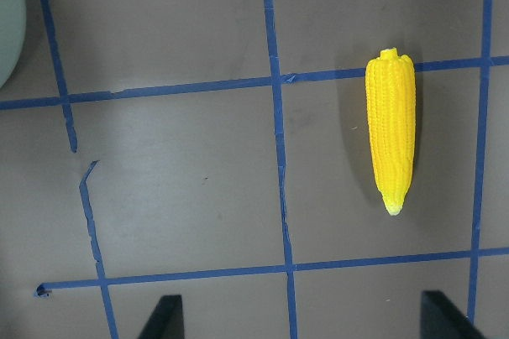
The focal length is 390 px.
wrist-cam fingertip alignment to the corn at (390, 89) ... right: 0.109 m, then up: 0.106 m
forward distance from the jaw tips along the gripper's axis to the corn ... 0.253 m
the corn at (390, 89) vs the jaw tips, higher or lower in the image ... higher
